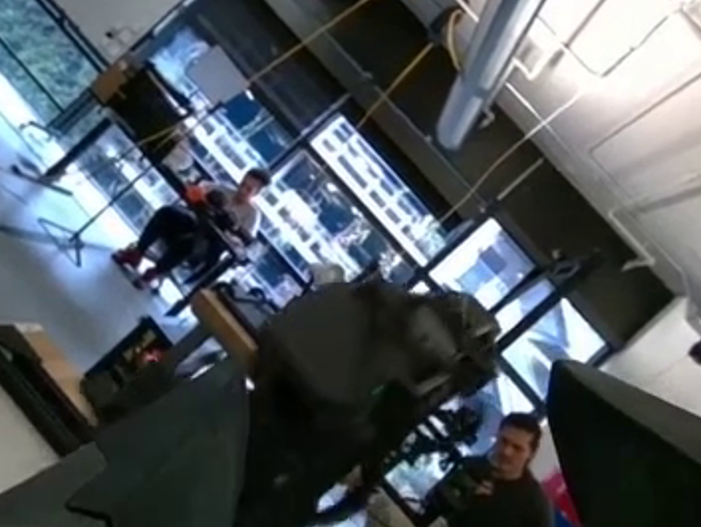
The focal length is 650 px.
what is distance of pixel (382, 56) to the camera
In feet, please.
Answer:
The camera depth at pixel (382, 56) is 15.9 feet.
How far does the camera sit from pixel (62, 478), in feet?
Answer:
The range from the camera to pixel (62, 478) is 0.2 feet.
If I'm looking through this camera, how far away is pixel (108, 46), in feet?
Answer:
From where the picture was taken, pixel (108, 46) is about 14.8 feet away.
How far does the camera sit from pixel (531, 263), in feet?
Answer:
Pixel (531, 263) has a depth from the camera of 15.8 feet.
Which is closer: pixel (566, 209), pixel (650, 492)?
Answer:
Of pixel (650, 492) and pixel (566, 209), the one nearer the lens is pixel (650, 492).
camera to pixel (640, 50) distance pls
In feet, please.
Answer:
From where the picture was taken, pixel (640, 50) is about 11.2 feet away.
